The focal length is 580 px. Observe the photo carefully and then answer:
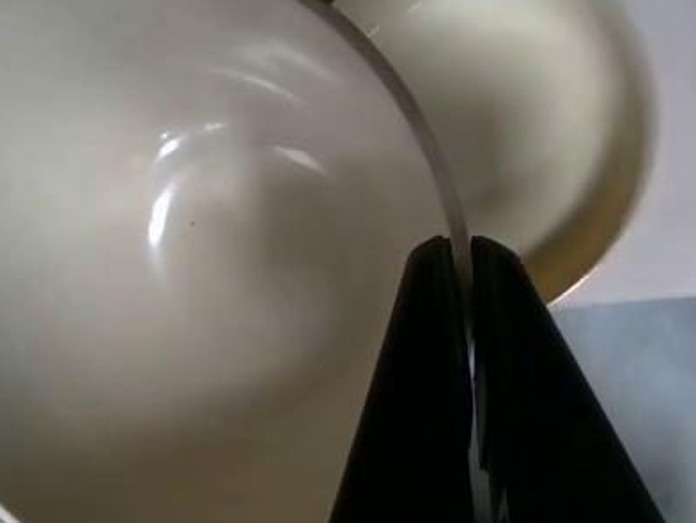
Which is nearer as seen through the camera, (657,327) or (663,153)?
(663,153)

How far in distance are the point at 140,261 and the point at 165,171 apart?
31mm

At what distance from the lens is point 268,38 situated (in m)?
0.15

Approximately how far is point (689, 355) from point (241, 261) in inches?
21.57

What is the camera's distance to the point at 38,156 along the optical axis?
0.18 metres

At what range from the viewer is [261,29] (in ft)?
0.49

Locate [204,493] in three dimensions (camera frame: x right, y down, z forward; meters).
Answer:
(-0.042, 0.069, 0.179)

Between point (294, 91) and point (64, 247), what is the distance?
0.09 m

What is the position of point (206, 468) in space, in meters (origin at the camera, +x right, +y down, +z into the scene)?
(-0.043, 0.064, 0.184)

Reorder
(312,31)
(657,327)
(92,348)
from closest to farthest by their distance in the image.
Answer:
(312,31) < (92,348) < (657,327)

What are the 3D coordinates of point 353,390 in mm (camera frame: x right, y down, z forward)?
(2, 39, 175)

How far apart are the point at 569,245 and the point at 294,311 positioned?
124 millimetres

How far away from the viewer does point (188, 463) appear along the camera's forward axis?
7.33 inches

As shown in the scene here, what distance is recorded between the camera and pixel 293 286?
0.627 feet

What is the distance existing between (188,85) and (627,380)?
57.0cm

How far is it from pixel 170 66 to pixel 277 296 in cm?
7.5

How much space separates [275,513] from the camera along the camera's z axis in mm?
166

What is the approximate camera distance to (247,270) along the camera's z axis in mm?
195

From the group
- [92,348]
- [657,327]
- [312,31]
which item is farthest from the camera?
[657,327]

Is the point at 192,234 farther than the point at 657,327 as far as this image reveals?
No

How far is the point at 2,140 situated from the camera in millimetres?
176

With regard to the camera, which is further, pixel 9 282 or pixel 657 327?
pixel 657 327

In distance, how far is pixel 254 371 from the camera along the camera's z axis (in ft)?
0.64
